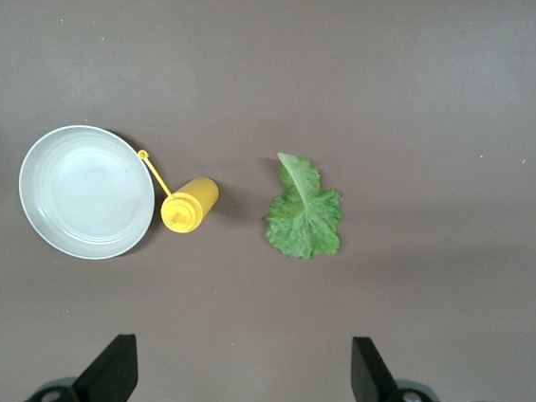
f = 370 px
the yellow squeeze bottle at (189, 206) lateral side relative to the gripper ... Left
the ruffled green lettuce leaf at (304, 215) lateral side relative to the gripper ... Right
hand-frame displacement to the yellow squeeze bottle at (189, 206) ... Left 78 mm, up 37 mm and forward 250 mm
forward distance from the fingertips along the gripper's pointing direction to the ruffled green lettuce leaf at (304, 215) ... 378 mm
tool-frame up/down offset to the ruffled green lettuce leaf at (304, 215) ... Up 11 mm
